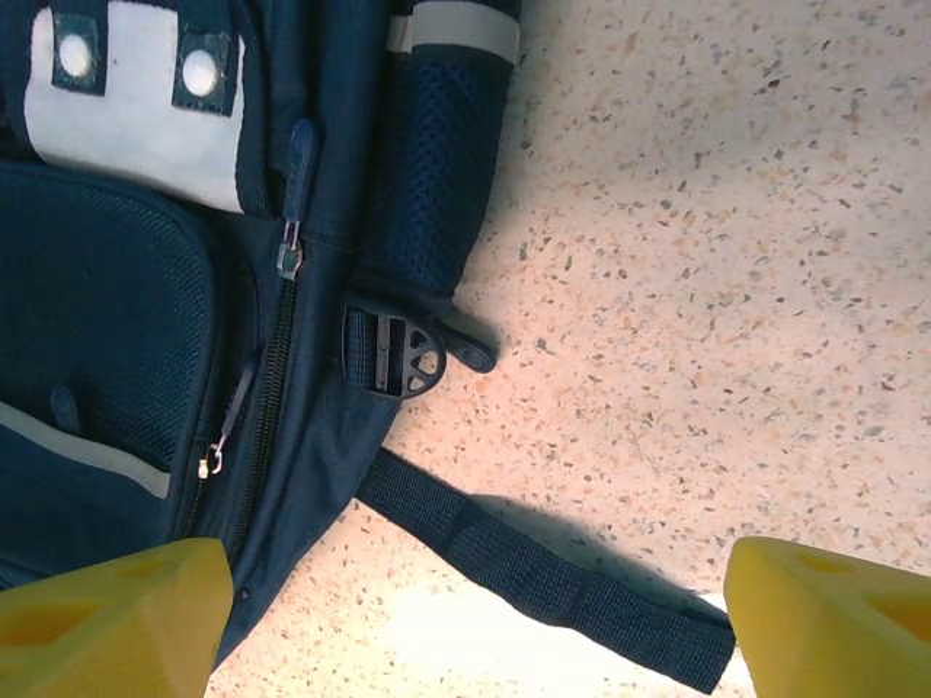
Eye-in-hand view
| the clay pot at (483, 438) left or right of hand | Not in view. |
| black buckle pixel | (393, 348) |
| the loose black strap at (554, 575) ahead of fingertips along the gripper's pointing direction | 70 millimetres. |
